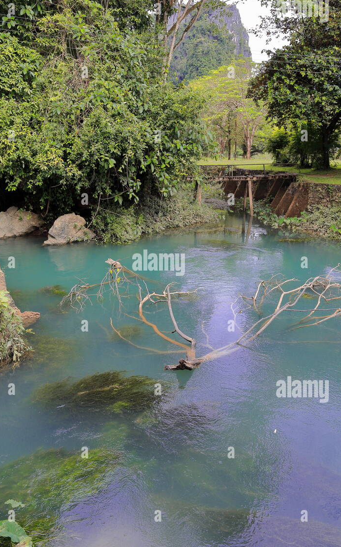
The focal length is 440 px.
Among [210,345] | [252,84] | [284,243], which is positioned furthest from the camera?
[252,84]

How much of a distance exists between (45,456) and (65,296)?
5907 millimetres

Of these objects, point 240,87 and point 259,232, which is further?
point 240,87

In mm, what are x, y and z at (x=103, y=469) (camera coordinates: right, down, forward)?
(-808, 2374, 5260)

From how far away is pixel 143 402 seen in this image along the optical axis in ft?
21.9

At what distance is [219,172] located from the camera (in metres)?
26.5

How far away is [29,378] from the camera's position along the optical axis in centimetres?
724

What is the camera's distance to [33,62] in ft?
48.9

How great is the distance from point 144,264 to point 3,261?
4519 millimetres

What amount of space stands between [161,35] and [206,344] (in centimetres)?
1796

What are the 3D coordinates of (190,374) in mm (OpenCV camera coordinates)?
(343, 1740, 7560)

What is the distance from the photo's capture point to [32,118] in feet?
48.7

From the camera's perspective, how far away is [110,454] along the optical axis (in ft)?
18.1

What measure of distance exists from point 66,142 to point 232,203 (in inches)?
447

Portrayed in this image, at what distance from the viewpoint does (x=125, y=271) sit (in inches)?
497

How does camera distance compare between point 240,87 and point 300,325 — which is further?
point 240,87

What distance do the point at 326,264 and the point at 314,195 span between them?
19.6ft

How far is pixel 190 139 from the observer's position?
16640 mm

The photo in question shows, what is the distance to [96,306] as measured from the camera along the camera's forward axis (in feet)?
35.0

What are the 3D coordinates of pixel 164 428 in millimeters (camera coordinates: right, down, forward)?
(-81, 2141, 6052)

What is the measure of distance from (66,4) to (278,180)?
12.8 meters

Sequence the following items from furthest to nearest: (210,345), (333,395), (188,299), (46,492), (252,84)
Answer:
(252,84)
(188,299)
(210,345)
(333,395)
(46,492)

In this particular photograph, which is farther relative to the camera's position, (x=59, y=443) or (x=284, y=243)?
(x=284, y=243)
